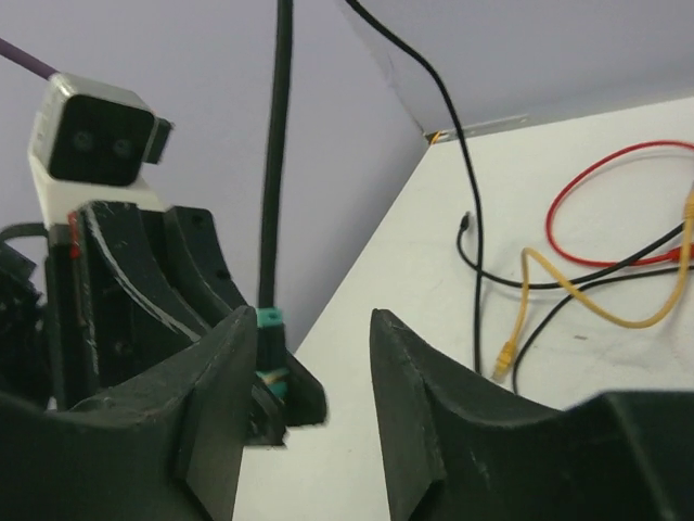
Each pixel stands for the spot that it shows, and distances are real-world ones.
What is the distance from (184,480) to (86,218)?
0.483ft

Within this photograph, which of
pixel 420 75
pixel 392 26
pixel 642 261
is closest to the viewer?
pixel 642 261

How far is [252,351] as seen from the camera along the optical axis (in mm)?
138

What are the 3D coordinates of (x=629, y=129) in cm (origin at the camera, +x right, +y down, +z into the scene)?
(36.0, -16.7, 61.5)

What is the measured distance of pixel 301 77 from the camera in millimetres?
769

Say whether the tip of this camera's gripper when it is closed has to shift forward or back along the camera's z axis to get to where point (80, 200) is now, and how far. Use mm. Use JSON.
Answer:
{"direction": "forward", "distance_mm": 56}

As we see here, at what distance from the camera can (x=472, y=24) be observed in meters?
0.710

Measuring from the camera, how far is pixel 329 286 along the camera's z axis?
2.694ft

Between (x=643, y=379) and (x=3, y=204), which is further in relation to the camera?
(x=3, y=204)

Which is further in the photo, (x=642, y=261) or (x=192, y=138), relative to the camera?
(x=192, y=138)

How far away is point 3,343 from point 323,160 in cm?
63.0

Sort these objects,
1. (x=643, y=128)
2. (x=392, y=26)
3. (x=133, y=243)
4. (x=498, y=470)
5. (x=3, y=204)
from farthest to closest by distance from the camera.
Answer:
(x=392, y=26)
(x=643, y=128)
(x=3, y=204)
(x=133, y=243)
(x=498, y=470)

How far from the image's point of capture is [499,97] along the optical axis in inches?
31.05

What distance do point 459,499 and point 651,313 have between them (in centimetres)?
45.8

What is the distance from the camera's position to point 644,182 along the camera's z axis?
21.36 inches

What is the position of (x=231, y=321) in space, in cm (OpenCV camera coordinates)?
(-3.1, 1.7, 12.6)

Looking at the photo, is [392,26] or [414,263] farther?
[392,26]

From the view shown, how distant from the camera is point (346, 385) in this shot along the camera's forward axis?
610 millimetres

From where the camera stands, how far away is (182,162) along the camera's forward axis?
2.136 feet

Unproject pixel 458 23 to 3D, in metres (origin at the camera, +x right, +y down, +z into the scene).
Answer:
(0.168, -0.360, 0.719)

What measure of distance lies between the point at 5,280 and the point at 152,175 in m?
0.435

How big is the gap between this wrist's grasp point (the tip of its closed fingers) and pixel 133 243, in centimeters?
8.7

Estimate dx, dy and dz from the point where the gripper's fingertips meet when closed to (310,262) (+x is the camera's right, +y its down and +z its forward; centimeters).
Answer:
(-5.1, -1.5, 64.6)

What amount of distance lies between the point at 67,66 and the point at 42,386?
47.6 cm

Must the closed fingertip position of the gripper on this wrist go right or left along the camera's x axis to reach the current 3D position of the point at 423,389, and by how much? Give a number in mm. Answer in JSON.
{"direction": "right", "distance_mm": 25}

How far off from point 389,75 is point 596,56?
35.1 centimetres

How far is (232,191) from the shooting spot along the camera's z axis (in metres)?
0.701
